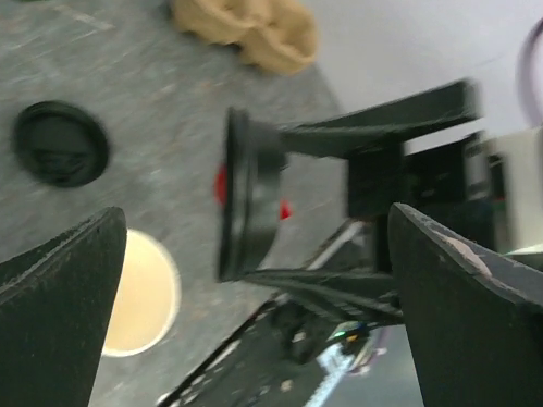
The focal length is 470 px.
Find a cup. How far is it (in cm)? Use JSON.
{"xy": [146, 306], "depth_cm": 34.5}
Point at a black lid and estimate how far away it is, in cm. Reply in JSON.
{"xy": [59, 135], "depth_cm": 46.0}
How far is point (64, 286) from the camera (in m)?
0.102
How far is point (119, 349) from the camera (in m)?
0.320
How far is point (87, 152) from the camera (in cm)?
47.1
